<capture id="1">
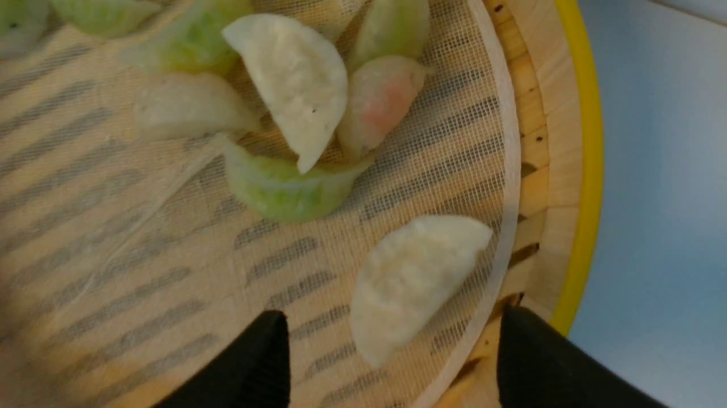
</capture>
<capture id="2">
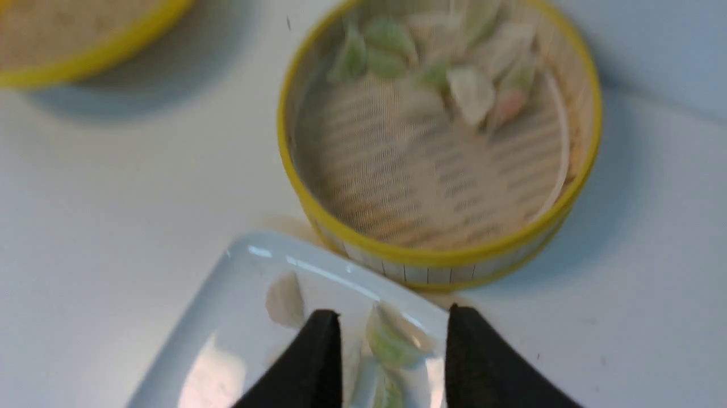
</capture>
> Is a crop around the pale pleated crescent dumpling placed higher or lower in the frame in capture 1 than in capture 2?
Lower.
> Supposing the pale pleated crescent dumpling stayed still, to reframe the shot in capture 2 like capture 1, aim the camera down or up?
Up.
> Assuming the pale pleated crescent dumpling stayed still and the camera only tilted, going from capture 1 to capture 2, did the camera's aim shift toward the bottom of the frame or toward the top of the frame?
Toward the bottom of the frame.
